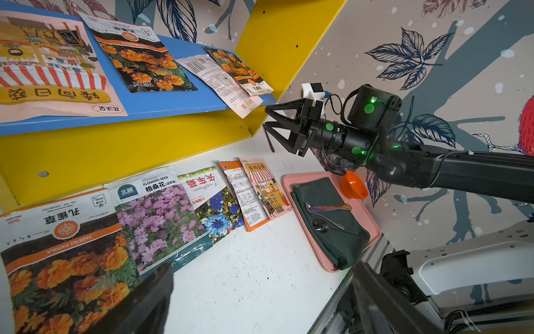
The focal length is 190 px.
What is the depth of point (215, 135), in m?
0.514
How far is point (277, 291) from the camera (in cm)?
36.5
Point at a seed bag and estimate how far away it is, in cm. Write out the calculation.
Position in the image: (222, 83)
Opposite edges: (192, 56), (253, 110)
Apparent size = √((253 − 192)² + (110 − 56)²) = 81 px
Physical size ≈ 16.9 cm
Depth = focal length × physical size ÷ apparent size = 190 × 16.9 ÷ 81 = 39.6 cm
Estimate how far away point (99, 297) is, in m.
0.233
